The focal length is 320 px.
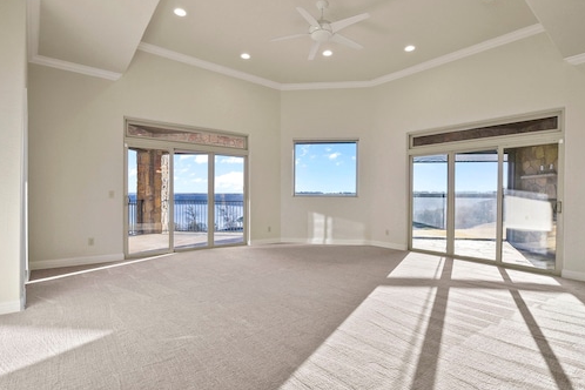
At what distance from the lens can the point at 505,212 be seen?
5202 millimetres

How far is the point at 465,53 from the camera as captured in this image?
558cm

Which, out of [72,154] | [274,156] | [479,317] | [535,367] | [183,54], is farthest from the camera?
[274,156]

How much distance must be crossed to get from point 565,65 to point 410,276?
3.67 meters

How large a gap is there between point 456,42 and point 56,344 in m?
6.48

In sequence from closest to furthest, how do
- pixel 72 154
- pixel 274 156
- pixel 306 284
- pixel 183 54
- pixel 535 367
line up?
pixel 535 367 → pixel 306 284 → pixel 72 154 → pixel 183 54 → pixel 274 156

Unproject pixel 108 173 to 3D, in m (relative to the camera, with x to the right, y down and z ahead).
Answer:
(-3.07, -0.36, 5.32)

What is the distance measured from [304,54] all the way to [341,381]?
5.43 m

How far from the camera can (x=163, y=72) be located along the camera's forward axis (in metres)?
5.83

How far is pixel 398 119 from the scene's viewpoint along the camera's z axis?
21.7ft

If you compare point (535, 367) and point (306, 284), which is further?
point (306, 284)

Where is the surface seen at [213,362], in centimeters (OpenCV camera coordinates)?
(-53, 112, 211)

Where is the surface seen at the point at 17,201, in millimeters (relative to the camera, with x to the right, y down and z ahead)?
(-2661, 64, 3059)

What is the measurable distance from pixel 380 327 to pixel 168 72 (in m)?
5.55

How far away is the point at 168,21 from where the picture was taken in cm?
478

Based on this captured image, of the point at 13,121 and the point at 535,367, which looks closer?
the point at 535,367

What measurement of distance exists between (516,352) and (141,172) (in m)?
5.74

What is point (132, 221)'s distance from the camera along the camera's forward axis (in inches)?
221

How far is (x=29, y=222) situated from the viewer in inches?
185

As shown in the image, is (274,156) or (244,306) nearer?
(244,306)

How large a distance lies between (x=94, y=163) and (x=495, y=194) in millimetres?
6616

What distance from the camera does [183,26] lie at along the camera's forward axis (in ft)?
16.2

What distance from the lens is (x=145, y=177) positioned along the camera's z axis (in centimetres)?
577
